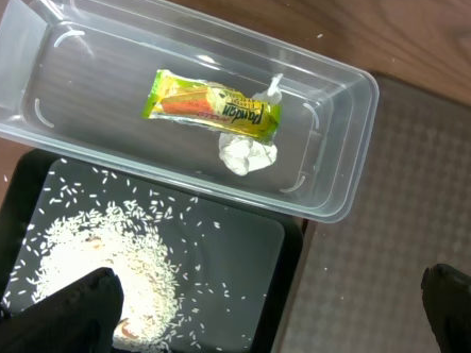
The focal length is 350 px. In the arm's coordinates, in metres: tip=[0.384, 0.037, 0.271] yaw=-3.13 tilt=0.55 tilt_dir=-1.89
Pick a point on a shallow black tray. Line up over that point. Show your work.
Shallow black tray: pixel (258, 237)
Spot straight below the gripper: (215, 209)
Error right in the picture ≈ 0.048 m
Error up in the picture ≈ -0.031 m
Picture right, in the arm's axes = (cos(yaw), sin(yaw)) = (cos(-3.13), sin(-3.13)) = (-1.000, -0.012)
Picture up, in the arm's axes = (-sin(yaw), cos(yaw)) = (0.012, -1.000)
Move = error right × picture right + error up × picture up = 0.048 × (-1.000, -0.012) + (-0.031) × (0.012, -1.000) = (-0.048, 0.030) m
New position = tip + move = (0.384, 0.037) + (-0.048, 0.030) = (0.336, 0.067) m
Distance to move = √((-0.048)² + 0.030²) = 0.057 m
Lined up before moving (within 0.02 m)? 0.057 ≥ 0.02, so no
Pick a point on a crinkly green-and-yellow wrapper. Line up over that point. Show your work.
Crinkly green-and-yellow wrapper: pixel (187, 101)
Spot straight below the gripper: (215, 209)
Error right in the picture ≈ -0.031 m
Error up in the picture ≈ 0.107 m
Picture right, in the arm's axes = (cos(yaw), sin(yaw)) = (cos(-3.13), sin(-3.13)) = (-1.000, -0.012)
Picture up, in the arm's axes = (-sin(yaw), cos(yaw)) = (0.012, -1.000)
Move = error right × picture right + error up × picture up = -0.031 × (-1.000, -0.012) + 0.107 × (0.012, -1.000) = (0.032, -0.107) m
New position = tip + move = (0.384, 0.037) + (0.032, -0.107) = (0.416, -0.070) m
Distance to move = √(0.032² + (-0.107)²) = 0.112 m
Lined up before moving (within 0.02 m)? 0.112 ≥ 0.02, so no
